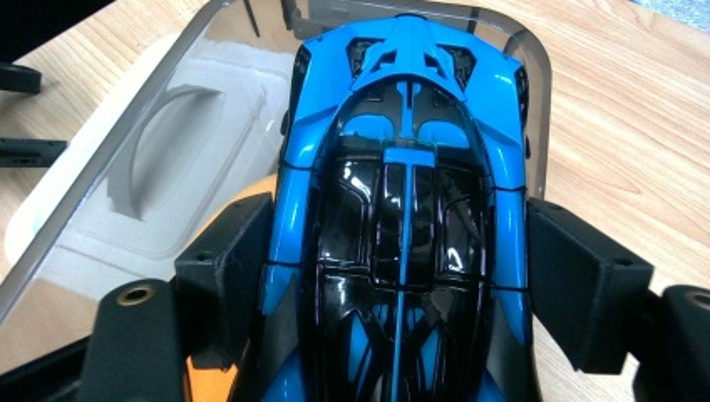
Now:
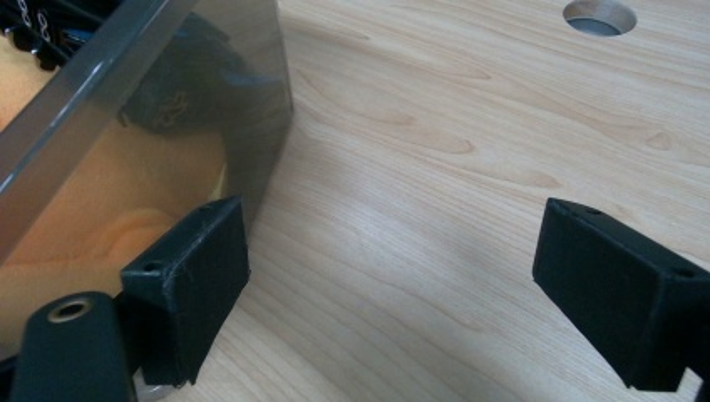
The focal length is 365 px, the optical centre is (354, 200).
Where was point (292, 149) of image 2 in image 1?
hidden
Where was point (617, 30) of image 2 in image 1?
out of view
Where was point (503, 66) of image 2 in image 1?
[652, 179]
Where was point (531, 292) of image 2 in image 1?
out of view
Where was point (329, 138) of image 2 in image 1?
hidden
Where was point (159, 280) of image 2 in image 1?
on the gripper
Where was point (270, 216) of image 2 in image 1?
hidden
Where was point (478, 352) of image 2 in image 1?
out of view
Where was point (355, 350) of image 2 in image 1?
out of view
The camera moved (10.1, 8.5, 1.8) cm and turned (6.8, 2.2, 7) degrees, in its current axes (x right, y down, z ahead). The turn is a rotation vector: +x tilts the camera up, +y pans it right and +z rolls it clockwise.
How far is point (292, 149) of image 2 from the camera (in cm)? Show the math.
In image 1: hidden, so can't triangulate
Depth by eye ≈ 22.9 cm
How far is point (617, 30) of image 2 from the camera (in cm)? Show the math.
In image 1: out of view, so can't triangulate
Depth by eye ≈ 27.6 cm
